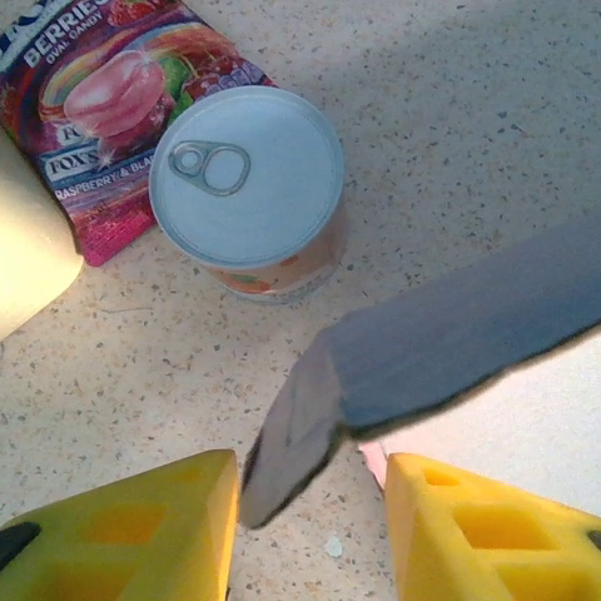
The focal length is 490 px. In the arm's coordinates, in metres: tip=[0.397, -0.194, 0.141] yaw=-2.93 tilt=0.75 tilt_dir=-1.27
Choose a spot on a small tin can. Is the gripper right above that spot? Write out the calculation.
Small tin can: pixel (247, 168)
Going straight down, the gripper lands at: (337, 454)
Offset right in the image ≈ -0.030 m
Offset up in the image ≈ 0.107 m
Image right, in the arm's axes = (cos(yaw), sin(yaw)) = (cos(-2.93), sin(-2.93)) = (-0.978, -0.210)
Image up, in the arm's axes = (-sin(yaw), cos(yaw)) = (0.210, -0.978)
Move = offset right × image right + offset up × image up = -0.030 × (-0.978, -0.210) + 0.107 × (0.210, -0.978) = (0.052, -0.098) m
Target = tip + move = (0.397, -0.194) + (0.052, -0.098) = (0.449, -0.292) m
Distance to move = √(0.052² + (-0.098)²) = 0.111 m
Lined up (within 0.02 m)? 0.111 ≥ 0.02, so no
